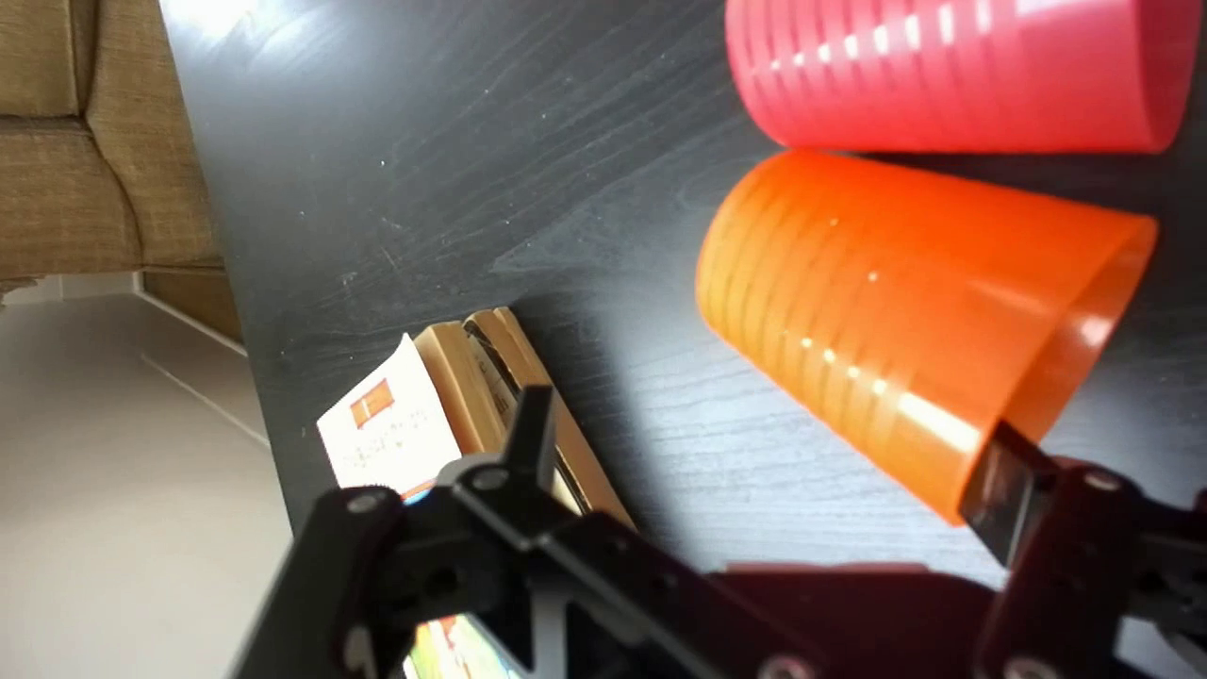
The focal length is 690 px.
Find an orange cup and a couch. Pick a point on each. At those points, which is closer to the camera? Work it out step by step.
Orange cup: pixel (916, 290), depth: about 14.1 cm
Couch: pixel (102, 187), depth: about 97.6 cm
Comparison: 14.1 < 97.6
Closer to the camera: orange cup
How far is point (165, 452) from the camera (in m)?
1.146
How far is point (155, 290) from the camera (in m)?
1.923
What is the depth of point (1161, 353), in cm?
17.2
